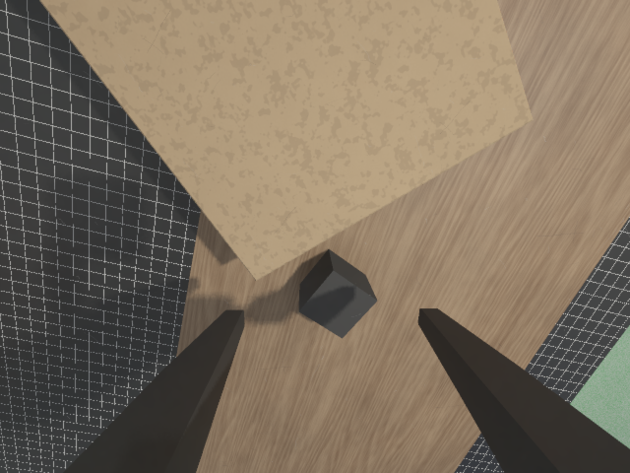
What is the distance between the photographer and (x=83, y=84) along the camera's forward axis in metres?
0.152

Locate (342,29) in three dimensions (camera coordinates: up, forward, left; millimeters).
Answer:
(76, 98, -10)

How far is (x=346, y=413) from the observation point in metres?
0.240

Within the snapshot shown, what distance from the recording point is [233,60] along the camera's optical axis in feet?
0.330

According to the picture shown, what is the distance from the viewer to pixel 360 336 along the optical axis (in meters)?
0.213

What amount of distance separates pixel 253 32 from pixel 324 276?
0.121m

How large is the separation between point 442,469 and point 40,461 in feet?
1.264

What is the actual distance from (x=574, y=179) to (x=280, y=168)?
0.651 ft

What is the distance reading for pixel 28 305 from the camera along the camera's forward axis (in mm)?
196

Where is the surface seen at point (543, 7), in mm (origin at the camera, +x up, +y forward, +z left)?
(125, 146, -125)

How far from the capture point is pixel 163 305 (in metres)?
0.200

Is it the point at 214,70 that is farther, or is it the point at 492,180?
the point at 492,180

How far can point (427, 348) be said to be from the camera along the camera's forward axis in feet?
0.719

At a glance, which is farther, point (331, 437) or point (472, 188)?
point (331, 437)

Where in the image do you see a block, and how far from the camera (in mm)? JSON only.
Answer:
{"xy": [336, 295], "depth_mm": 161}

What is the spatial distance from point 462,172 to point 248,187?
0.139 metres

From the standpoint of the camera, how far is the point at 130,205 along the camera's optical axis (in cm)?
17.5

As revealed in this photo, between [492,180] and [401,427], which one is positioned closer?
[492,180]
